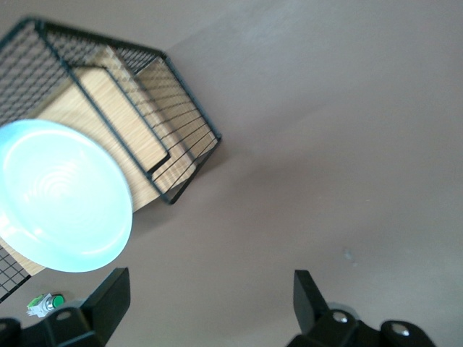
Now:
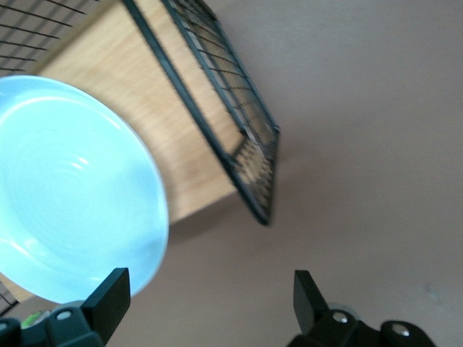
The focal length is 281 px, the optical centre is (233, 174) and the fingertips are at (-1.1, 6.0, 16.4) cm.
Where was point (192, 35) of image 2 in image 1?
[132, 94]
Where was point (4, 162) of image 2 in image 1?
[16, 177]
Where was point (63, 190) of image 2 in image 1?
[59, 193]
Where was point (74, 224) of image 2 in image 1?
[70, 215]
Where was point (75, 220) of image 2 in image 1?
[70, 212]
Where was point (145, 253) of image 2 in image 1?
[119, 232]
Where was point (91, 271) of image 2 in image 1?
[86, 248]
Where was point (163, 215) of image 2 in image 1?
[129, 205]
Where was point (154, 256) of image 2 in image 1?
[125, 234]
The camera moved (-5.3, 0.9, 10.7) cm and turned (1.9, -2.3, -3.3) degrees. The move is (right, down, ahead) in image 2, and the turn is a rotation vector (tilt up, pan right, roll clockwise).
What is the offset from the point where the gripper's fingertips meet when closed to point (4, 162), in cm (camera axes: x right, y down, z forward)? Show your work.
In image 1: (16, 177)
Lens distortion: small
With the camera's turn undone = (16, 177) rotated by (-1.9, 2.3, 3.3) degrees = (33, 174)
Disparity in x = 33 - 4 = 29 px
Pixels from centre = 33 - 233 = -200 px
Depth = (focal length × move right - pixels from centre × move ahead) / disparity = (281 × (-5.3) - (-200) × 10.7) / 29 = (-1489.3 - (-2140)) / 29 = 650.7 / 29 = 22.4 cm
Right of the camera ≈ -18.5 cm
Down from the camera ≈ -1.0 cm
Offset = (right, down, depth) - fingertips = (-18.5, -1.0, 22.4) - (-1.1, 6.0, 16.4) = (-17.4, -7.0, 6.0) cm
Between the fingers? no
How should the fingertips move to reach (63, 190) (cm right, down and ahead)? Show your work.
In image 1: (59, 193)
Lens distortion: small, but the point shifts too little to triangulate reliably
Estimated depth ≈ 22.5 cm
Right of the camera ≈ -13.8 cm
Down from the camera ≈ 1.3 cm
Offset = (right, down, depth) - fingertips = (-13.8, 1.3, 22.5) - (-1.1, 6.0, 16.4) = (-12.7, -4.7, 6.1) cm
Between the fingers? no
